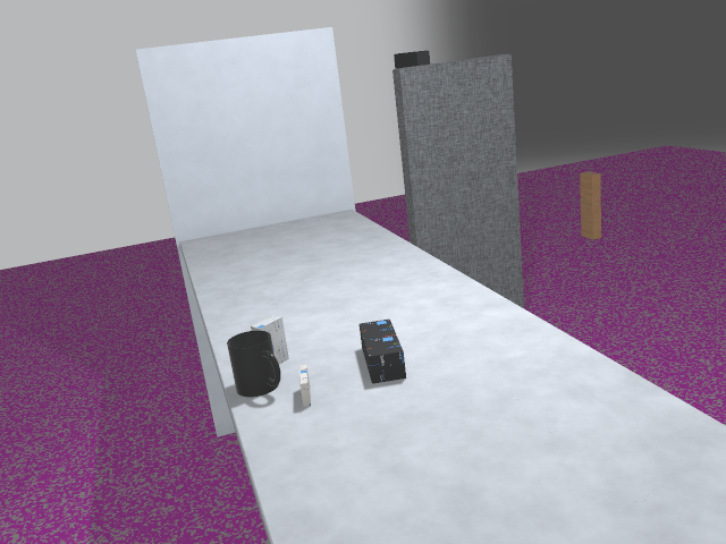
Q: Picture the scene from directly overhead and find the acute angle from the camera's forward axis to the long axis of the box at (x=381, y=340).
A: ~4 deg
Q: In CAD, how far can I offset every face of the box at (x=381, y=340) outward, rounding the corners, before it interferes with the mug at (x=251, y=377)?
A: ~0.139 meters
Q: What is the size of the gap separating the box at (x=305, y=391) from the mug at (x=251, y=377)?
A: ~0.030 meters
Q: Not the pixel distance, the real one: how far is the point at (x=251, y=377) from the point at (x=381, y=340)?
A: ~0.220 meters
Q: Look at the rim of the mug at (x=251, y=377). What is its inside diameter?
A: ~0.069 meters
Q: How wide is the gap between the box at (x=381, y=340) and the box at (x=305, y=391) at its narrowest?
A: ~0.098 meters
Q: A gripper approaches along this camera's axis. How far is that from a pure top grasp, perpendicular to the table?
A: ~72 deg
